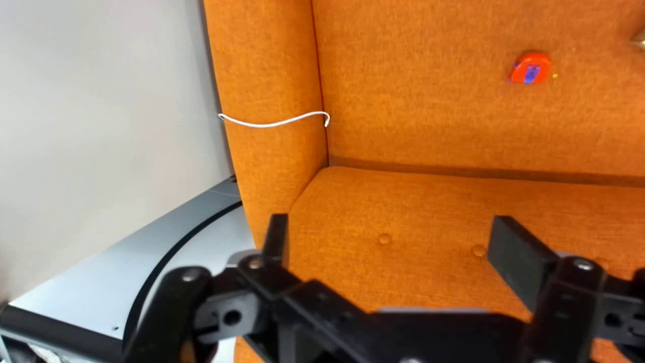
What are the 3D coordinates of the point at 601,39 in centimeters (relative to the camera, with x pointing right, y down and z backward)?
(50.2, -25.8, -66.5)

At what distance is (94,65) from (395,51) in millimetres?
575

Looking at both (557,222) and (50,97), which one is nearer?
(50,97)

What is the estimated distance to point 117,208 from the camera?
2.164ft

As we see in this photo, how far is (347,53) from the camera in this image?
85.1 cm

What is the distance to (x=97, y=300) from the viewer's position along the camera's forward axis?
115.6cm

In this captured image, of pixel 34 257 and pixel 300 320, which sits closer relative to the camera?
pixel 300 320

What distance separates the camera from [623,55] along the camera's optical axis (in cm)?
66.3

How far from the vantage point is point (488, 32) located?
28.56 inches

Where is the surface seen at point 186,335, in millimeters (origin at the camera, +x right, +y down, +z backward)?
(-32, 35, -86)

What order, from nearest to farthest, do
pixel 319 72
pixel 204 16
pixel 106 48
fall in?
pixel 106 48 → pixel 204 16 → pixel 319 72

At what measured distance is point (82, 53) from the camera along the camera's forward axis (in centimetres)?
57.2

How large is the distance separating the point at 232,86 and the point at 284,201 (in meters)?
0.296

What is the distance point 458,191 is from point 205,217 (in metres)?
1.266

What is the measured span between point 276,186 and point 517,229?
0.772 meters

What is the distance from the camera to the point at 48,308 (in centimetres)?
108.5

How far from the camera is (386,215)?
77.9 cm

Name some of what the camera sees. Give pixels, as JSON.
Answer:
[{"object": "thin white cord", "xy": [274, 124]}]
